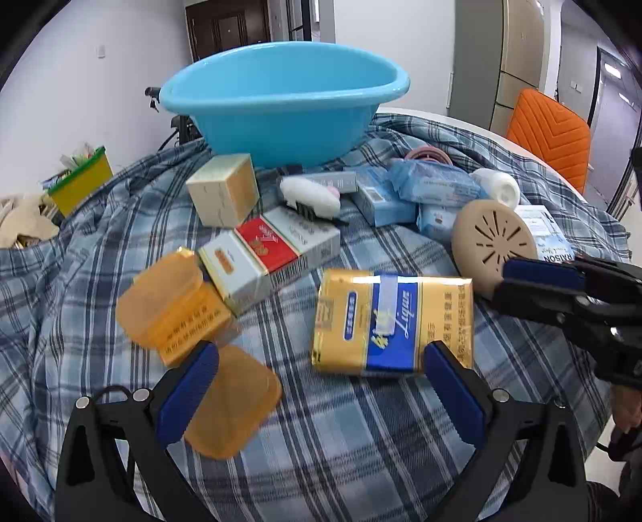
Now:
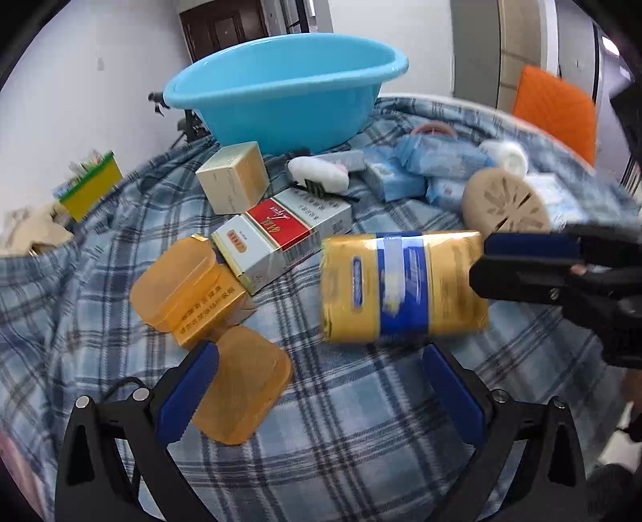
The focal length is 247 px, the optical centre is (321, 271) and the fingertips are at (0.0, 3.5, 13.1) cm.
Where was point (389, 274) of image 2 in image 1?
[381, 309]
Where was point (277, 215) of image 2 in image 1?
[266, 236]
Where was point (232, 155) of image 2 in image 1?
[224, 167]
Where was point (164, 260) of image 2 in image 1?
[150, 274]
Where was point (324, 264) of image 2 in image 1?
[320, 295]
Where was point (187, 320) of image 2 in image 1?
[173, 340]
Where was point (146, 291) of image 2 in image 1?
[132, 306]
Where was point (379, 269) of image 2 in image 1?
[373, 304]
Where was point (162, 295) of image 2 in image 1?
[148, 311]
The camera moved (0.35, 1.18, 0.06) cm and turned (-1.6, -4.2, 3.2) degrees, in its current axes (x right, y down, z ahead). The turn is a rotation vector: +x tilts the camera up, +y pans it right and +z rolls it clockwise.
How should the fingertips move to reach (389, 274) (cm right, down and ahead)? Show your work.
In image 1: (381, 309)
Lens distortion: small
Without the rotation = (381, 309) rotated by (1.6, 4.2, -3.2) degrees = (402, 299)
Parallax in y = 299 − 274 = 25 px
Pixels from centre = 299 − 271 = 28 px
Depth = (focal length × move down − pixels from centre × move ahead) / parallax = (247 × 1.18 − 28 × 0.06) / 25 = (291.46 − 1.68) / 25 = 289.78 / 25 = 11.6 cm
Right of the camera = (x − centre x) × depth / focal length = (389 − 321) × 11.6 / 247 = 3.2 cm
Down from the camera = (y − centre y) × depth / focal length = (274 − 271) × 11.6 / 247 = 0.1 cm
Offset = (right, down, depth) − fingertips = (3.2, 0.1, 11.6) − (0.0, 3.5, 13.1) = (3.2, -3.4, -1.5) cm
Between the fingers? no
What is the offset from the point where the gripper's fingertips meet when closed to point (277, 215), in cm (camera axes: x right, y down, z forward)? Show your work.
In image 1: (266, 236)
Lens distortion: too large to triangulate
Depth by eye ≈ 16.6 cm
Right of the camera = (x − centre x) × depth / focal length = (277 − 321) × 16.6 / 247 = -3.0 cm
Down from the camera = (y − centre y) × depth / focal length = (215 − 271) × 16.6 / 247 = -3.8 cm
Offset = (right, down, depth) − fingertips = (-3.0, -3.8, 16.6) − (0.0, 3.5, 13.1) = (-3.0, -7.3, 3.5) cm
Between the fingers? no
